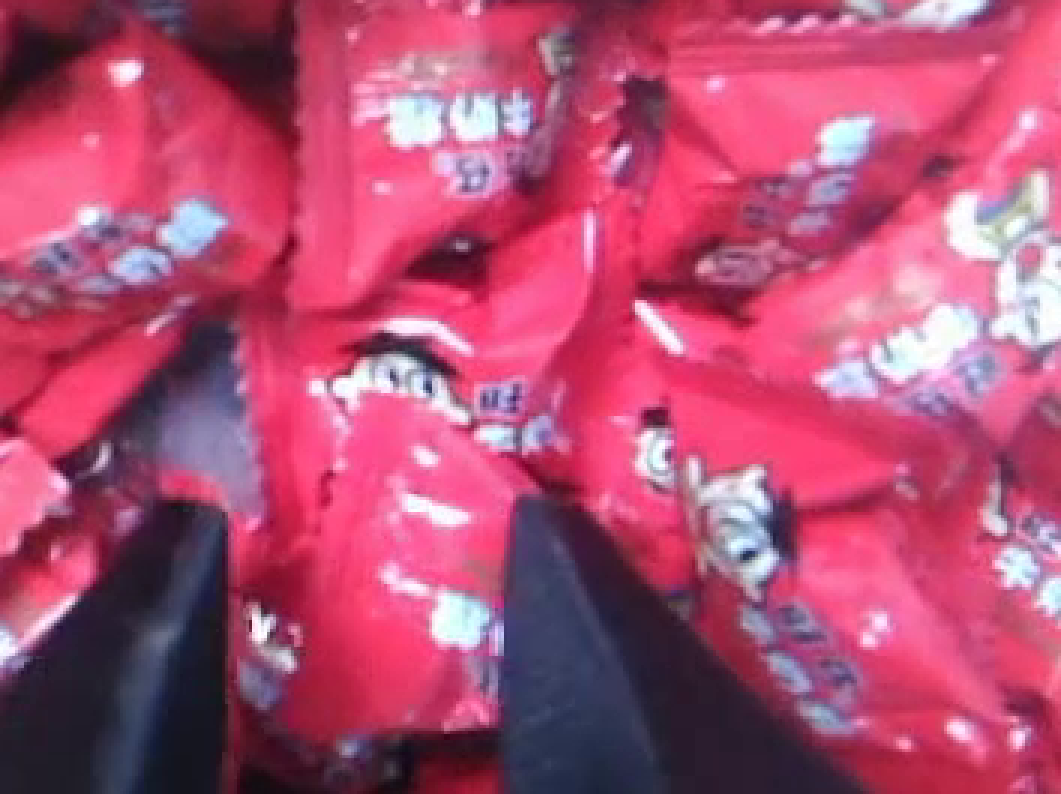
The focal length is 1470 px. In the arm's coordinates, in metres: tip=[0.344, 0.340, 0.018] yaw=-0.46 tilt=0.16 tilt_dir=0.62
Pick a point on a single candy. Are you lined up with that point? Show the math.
Single candy: pixel (394, 606)
Spot straight below the gripper: (368, 573)
Error right in the image ≈ 0.002 m
Error up in the image ≈ -0.002 m
Image right, in the arm's axes = (cos(yaw), sin(yaw)) = (cos(-0.46), sin(-0.46)) = (0.896, -0.444)
Image up, in the arm's axes = (-sin(yaw), cos(yaw)) = (0.444, 0.896)
Move = error right × image right + error up × image up = 0.002 × (0.896, -0.444) + (-0.002) × (0.444, 0.896) = (0.001, -0.003) m
Goal = tip + move = (0.344, 0.340) + (0.001, -0.003) = (0.345, 0.337) m
Distance to move = √(0.001² + (-0.003)²) = 0.003 m
Lined up (within 0.02 m)? 0.003 < 0.02, so yes
